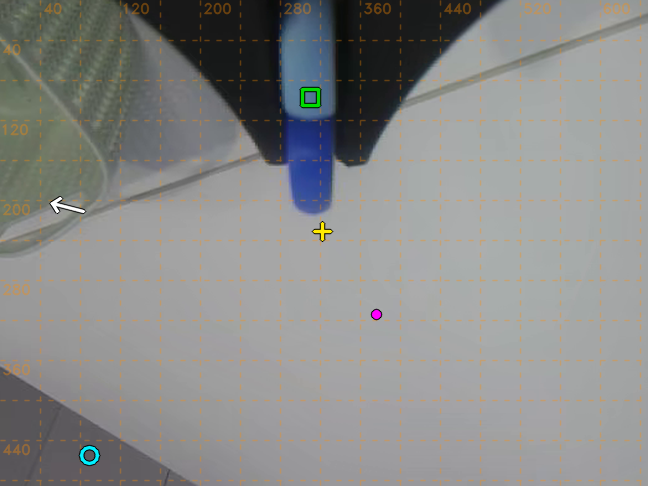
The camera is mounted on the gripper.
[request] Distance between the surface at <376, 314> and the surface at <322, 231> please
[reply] 97 mm.
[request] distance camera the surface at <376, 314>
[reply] 467 mm.
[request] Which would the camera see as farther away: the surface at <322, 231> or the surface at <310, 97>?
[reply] The surface at <322, 231>.
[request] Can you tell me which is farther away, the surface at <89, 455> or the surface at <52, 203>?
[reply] The surface at <89, 455>.
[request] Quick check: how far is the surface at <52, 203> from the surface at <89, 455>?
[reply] 963 mm.
